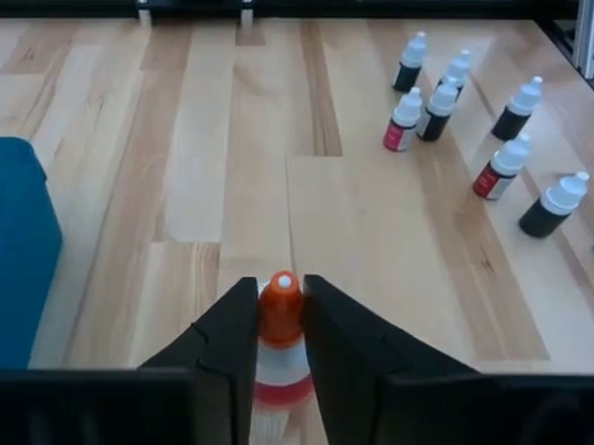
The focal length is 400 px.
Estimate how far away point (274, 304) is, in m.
0.099
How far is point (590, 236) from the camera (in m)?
0.255
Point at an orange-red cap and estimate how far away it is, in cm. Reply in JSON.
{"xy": [281, 304], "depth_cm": 9.9}
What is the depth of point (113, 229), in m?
0.261
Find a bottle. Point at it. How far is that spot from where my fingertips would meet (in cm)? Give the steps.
Where the fingertips would meet: pixel (283, 296), depth ≈ 11.0 cm
Bottle: pixel (556, 204), depth ≈ 23.4 cm
Ahead = object depth - fingertip depth = 23.4 - 11.0 = 12.4 cm
Right of the fingertips ≈ 17.3 cm
Down from the fingertips ≈ -3.2 cm
Total distance = sqrt(ahead^2 + right^2 + down^2) = sqrt(12.4^2 + 17.3^2 + (-3.2)^2) = 21.5 cm
